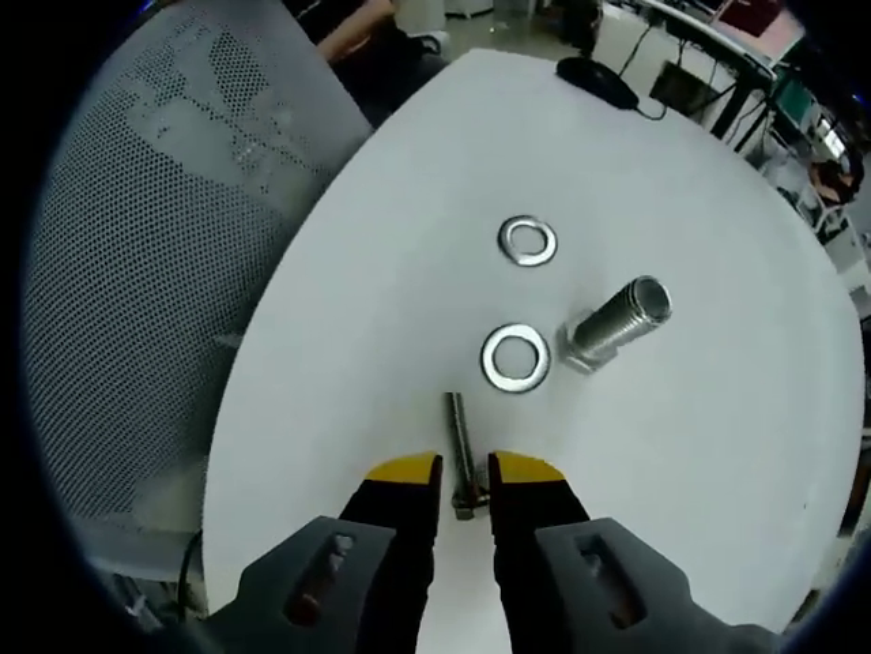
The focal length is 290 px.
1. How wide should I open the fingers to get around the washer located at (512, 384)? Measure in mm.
36 millimetres.
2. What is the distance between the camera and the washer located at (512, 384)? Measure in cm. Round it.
14 centimetres.
